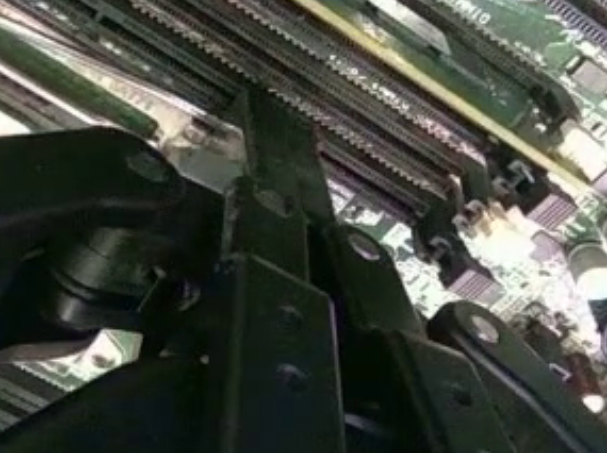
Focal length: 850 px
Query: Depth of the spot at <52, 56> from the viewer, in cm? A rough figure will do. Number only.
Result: 15
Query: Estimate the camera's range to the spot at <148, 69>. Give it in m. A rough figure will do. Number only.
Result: 0.15
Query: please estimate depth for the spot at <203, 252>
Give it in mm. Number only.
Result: 119
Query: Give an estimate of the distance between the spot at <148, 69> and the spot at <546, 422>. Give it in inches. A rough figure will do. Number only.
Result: 4
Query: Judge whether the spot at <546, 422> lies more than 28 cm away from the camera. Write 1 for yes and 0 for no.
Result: 0
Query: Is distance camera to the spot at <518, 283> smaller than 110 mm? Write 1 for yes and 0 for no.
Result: 0
